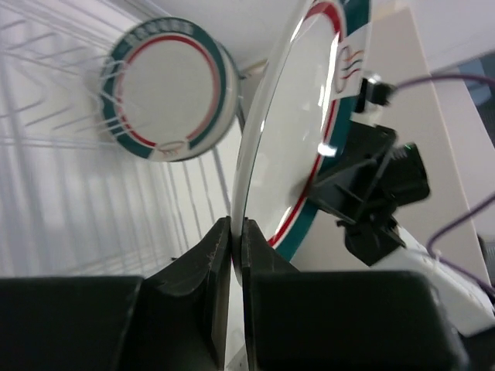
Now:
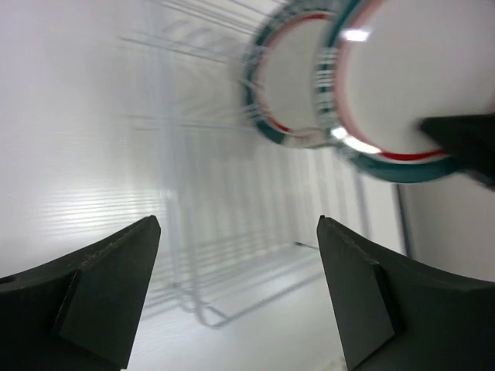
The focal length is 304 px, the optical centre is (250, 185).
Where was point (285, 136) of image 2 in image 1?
[151, 151]
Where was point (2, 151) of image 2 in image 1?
out of view
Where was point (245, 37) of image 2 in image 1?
[99, 50]
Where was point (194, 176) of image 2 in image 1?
[48, 195]
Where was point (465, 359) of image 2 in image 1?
on the gripper
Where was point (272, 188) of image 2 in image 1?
[141, 204]
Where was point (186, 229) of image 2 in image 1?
[40, 256]
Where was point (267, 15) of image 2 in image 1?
[123, 33]
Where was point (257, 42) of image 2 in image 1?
[113, 56]
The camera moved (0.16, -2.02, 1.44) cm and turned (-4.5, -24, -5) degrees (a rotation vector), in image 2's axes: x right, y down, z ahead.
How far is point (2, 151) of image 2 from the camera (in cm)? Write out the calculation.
In image 1: out of view, so can't triangulate
Depth: about 26.9 cm
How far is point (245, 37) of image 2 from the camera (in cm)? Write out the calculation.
In image 1: (99, 50)
Lens distortion: small
With the camera's turn undone = (99, 50) rotated by (4.5, 24, 5) degrees = (246, 29)
Shift in y = 29 - 37 = -8 px, too small to triangulate
Depth: about 49.5 cm
